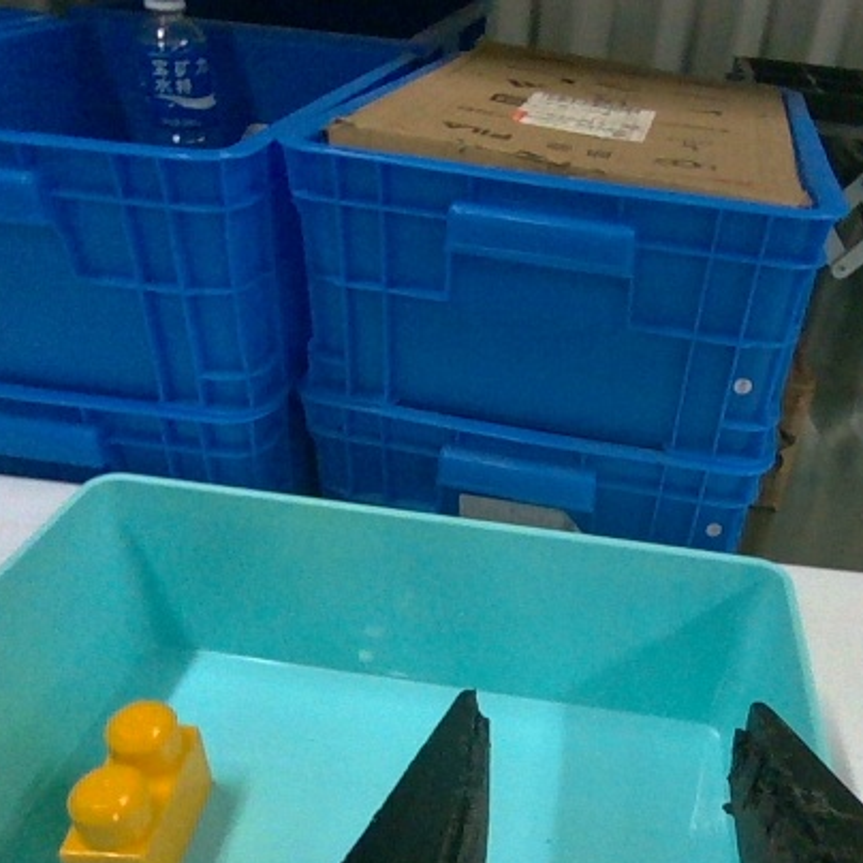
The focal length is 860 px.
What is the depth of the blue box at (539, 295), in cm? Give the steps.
Physical size ≈ 30.2 cm
Opposite edges: (313, 313), (815, 274)
Size in pixels = √((815 - 313)² + (313 - 274)²) = 504 px
Distance from the camera = focal length · physical size / size in pixels = 860 · 30.2 / 504 = 51.5 cm
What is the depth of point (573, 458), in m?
0.56
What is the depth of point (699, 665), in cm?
40.5
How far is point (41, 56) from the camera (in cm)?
72.9
